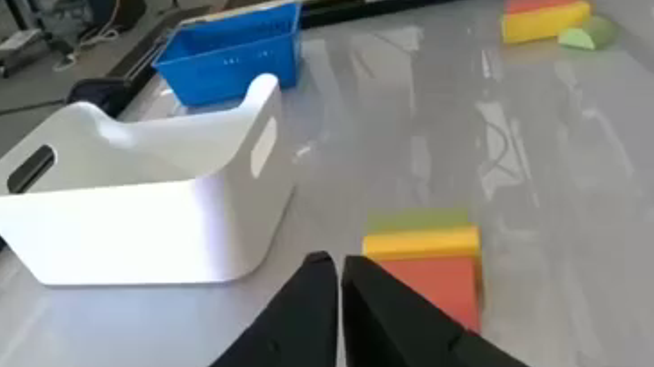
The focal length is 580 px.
Query: How far must the end effector move forward until its tips are level with the white bin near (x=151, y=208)? Tell me briefly.
Result: About 8.7in.
Query: Where does the white bin sit laterally compared with the fingertips? Tell me briefly.
Result: About 3.6in left, I think.
Query: how far left right up down to get on the light green block near (x=593, y=34)
Tell me briefly.
Result: Move the gripper 8.9in right and 0.3in up.
Query: What's the left-right separation from the fingertips to the red block near (x=438, y=276)? Tell me briefly.
Result: Should be 2.3in right.
Query: How much more forward travel do the fingers need to be level with the light green block near (x=593, y=34)? Tell me briefly.
Result: Around 14.3in forward.
